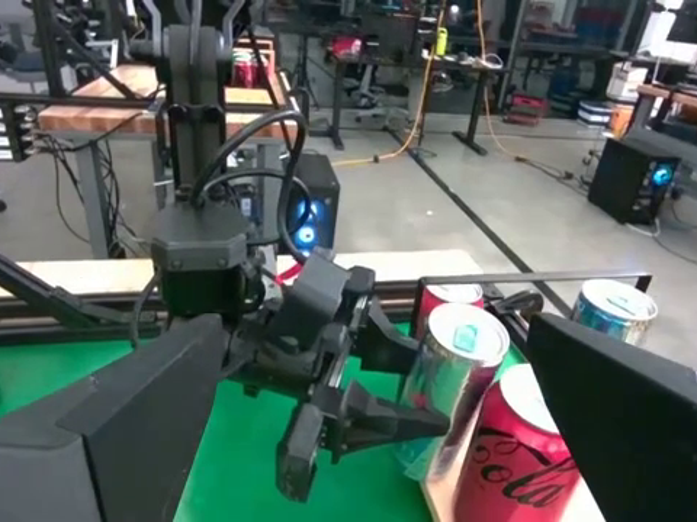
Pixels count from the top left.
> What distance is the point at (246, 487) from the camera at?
Somewhere near 38.6 centimeters.
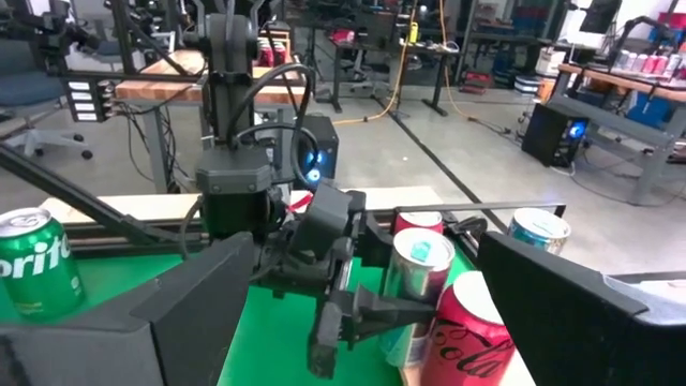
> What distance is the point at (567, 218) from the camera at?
Somewhere near 240.7 centimeters.
